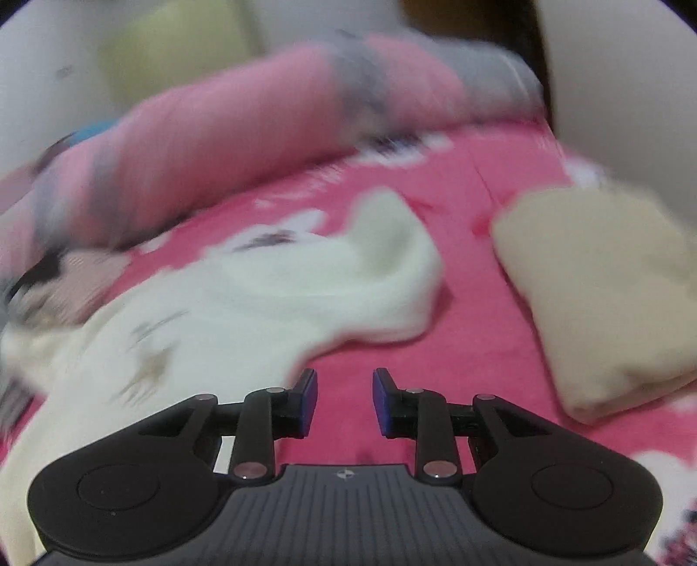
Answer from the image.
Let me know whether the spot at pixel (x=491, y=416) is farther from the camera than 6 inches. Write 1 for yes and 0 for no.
0

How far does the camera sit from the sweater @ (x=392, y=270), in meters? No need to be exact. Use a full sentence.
The distance between the lens and the sweater @ (x=392, y=270) is 0.28 meters.

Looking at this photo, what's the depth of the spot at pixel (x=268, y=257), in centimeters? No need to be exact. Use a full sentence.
The camera sees the spot at pixel (x=268, y=257) at a depth of 40 centimeters.

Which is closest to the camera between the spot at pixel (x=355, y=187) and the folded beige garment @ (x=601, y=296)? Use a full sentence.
Of the spot at pixel (x=355, y=187) and the folded beige garment @ (x=601, y=296), the shallower in depth is the folded beige garment @ (x=601, y=296).

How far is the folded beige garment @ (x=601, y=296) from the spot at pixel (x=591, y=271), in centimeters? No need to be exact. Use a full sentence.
A string stretched from the folded beige garment @ (x=601, y=296) to the spot at pixel (x=591, y=271) would measure 3 centimeters.

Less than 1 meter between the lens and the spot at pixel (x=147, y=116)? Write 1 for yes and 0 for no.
1

